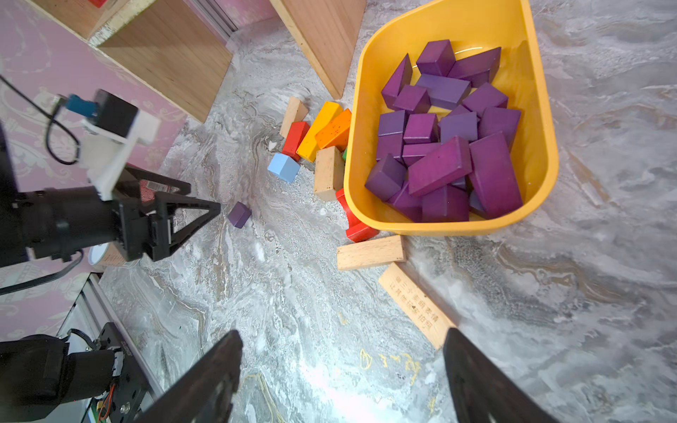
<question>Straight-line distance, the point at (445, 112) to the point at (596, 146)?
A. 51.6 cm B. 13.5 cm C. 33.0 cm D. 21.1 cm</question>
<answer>B</answer>
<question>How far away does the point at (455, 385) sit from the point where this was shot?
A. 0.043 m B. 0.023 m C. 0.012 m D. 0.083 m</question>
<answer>D</answer>
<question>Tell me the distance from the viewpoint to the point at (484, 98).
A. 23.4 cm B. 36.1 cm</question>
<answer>A</answer>
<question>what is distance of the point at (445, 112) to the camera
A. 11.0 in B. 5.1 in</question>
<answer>A</answer>
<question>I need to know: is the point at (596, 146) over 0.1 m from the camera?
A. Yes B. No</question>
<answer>A</answer>
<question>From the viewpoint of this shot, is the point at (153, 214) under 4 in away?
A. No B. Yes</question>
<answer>A</answer>
